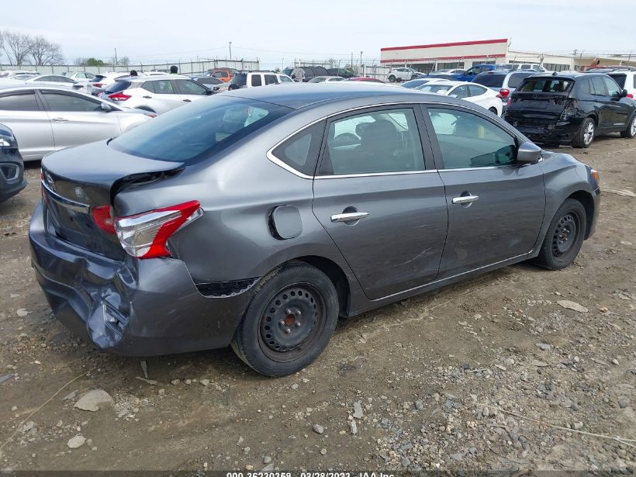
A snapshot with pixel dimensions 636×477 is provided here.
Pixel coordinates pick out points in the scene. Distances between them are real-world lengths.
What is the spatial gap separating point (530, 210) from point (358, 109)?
6.01 feet

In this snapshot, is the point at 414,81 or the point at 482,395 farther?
the point at 414,81

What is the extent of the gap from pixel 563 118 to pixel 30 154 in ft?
34.7

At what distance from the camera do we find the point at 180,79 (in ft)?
47.3

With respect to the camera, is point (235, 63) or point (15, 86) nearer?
point (15, 86)

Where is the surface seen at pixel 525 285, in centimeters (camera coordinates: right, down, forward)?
(181, 41, 458)

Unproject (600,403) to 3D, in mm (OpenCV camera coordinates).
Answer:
(1621, 948, 3007)

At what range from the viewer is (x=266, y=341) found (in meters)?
3.04

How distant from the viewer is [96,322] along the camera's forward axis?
2752 mm

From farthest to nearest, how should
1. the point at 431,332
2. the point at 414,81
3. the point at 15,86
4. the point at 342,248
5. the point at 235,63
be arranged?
the point at 235,63 → the point at 414,81 → the point at 15,86 → the point at 431,332 → the point at 342,248

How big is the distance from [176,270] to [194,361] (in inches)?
36.7

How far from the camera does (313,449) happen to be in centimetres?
260

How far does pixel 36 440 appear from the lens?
8.52 feet

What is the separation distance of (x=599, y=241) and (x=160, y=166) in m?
5.01

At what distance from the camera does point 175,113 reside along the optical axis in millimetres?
3772

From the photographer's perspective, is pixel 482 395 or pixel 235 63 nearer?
pixel 482 395

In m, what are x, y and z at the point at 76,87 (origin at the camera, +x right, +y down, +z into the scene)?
(-8.51, -5.33, 18.36)

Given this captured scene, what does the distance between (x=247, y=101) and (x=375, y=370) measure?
1949mm

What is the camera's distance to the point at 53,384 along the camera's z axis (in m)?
3.03

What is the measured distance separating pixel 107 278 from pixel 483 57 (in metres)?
63.2

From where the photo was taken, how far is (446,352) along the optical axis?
11.5ft

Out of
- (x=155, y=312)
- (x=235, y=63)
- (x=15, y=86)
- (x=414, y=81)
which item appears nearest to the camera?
(x=155, y=312)

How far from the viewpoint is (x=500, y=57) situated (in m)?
58.0
